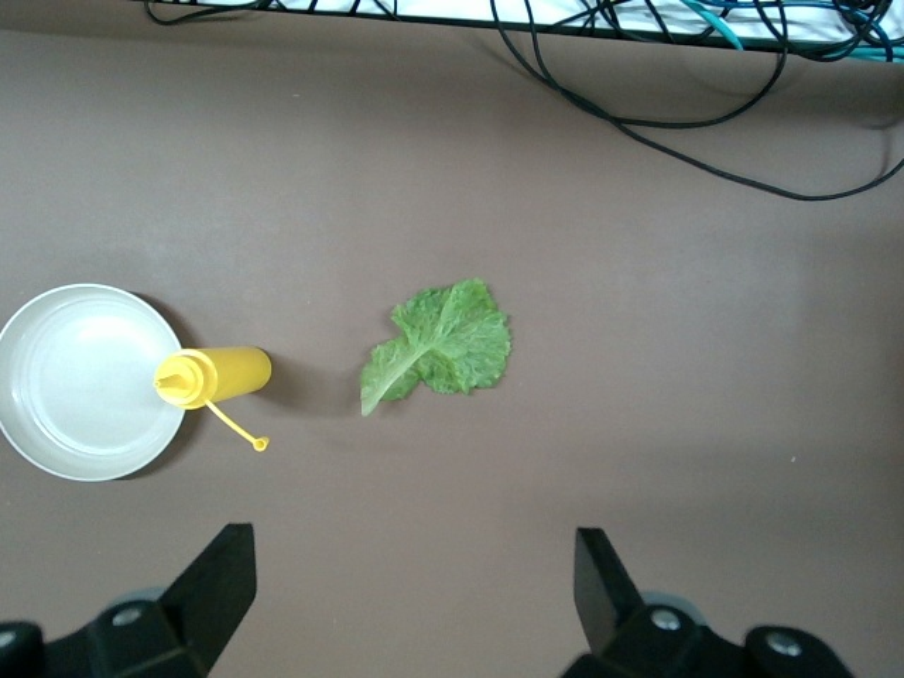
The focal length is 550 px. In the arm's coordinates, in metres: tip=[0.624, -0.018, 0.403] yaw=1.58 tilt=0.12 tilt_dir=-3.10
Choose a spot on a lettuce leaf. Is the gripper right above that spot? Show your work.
Lettuce leaf: pixel (454, 345)
Going straight down, the gripper lands at: (443, 401)
Gap right in the picture ~ 0.012 m
Gap up in the picture ~ 0.059 m
Picture right, in the arm's axes = (cos(yaw), sin(yaw)) = (cos(1.58), sin(1.58)) = (-0.009, 1.000)
Picture up, in the arm's axes = (-sin(yaw), cos(yaw)) = (-1.000, -0.009)
Move = gap right * picture right + gap up * picture up = 0.012 * (-0.009, 1.000) + 0.059 * (-1.000, -0.009) = (-0.059, 0.011) m
Target = tip + move = (0.624, -0.018) + (-0.059, 0.011) = (0.565, -0.007) m
Length of the move = sqrt((-0.059)**2 + 0.011**2) = 0.060 m
Lined up (within 0.02 m)? 0.060 >= 0.02, so no
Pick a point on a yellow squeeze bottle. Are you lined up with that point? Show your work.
Yellow squeeze bottle: pixel (195, 377)
Going straight down, the gripper lands at: (443, 401)
Gap right in the picture ~ -0.187 m
Gap up in the picture ~ 0.038 m
Picture right, in the arm's axes = (cos(yaw), sin(yaw)) = (cos(1.58), sin(1.58)) = (-0.009, 1.000)
Picture up, in the arm's axes = (-sin(yaw), cos(yaw)) = (-1.000, -0.009)
Move = gap right * picture right + gap up * picture up = -0.187 * (-0.009, 1.000) + 0.038 * (-1.000, -0.009) = (-0.036, -0.187) m
Target = tip + move = (0.624, -0.018) + (-0.036, -0.187) = (0.588, -0.205) m
Length of the move = sqrt((-0.036)**2 + (-0.187)**2) = 0.190 m
Lined up (within 0.02 m)? 0.190 >= 0.02, so no
